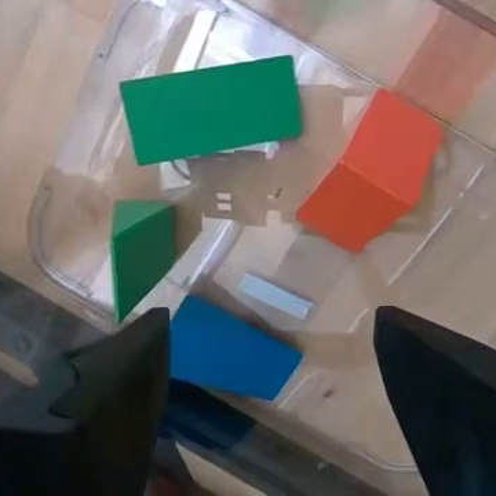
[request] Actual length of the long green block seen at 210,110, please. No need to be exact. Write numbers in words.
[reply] Sixty-six millimetres
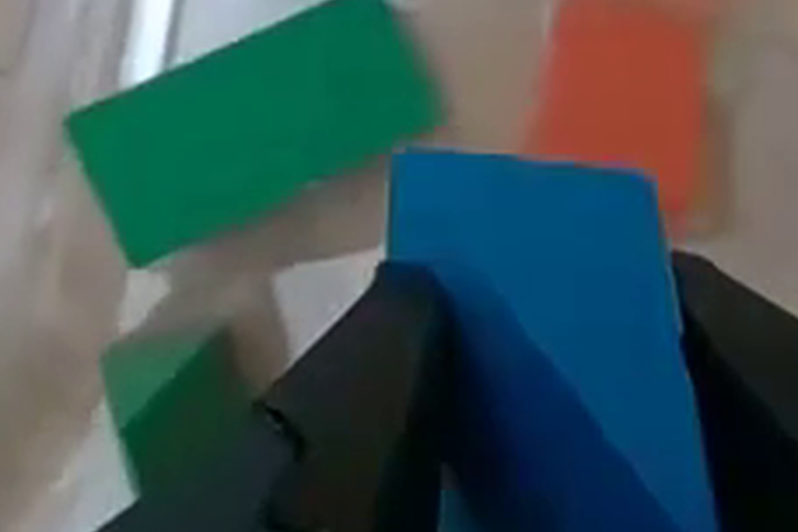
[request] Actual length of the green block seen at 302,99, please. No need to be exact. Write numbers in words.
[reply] Sixty-six millimetres
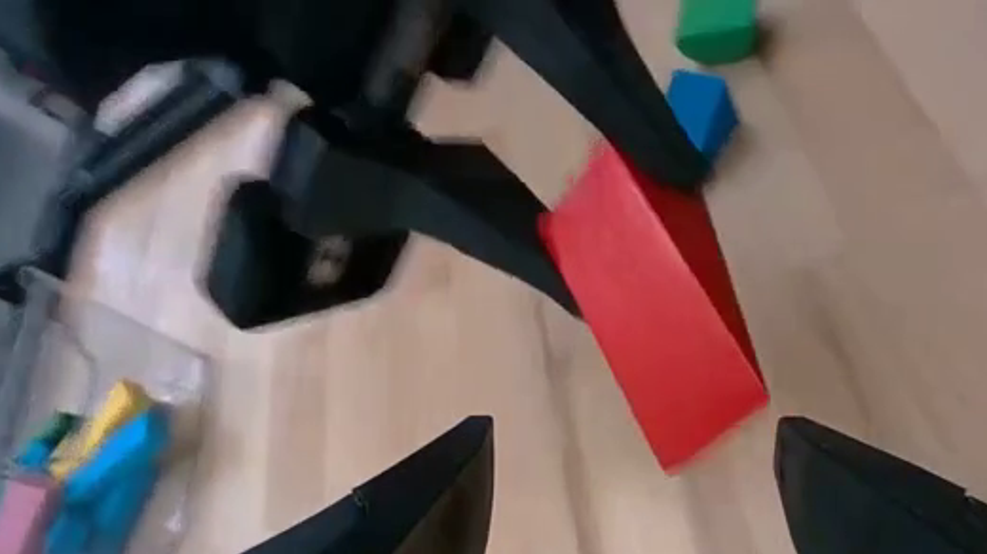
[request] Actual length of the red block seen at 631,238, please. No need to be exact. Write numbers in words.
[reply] Sixty-one millimetres
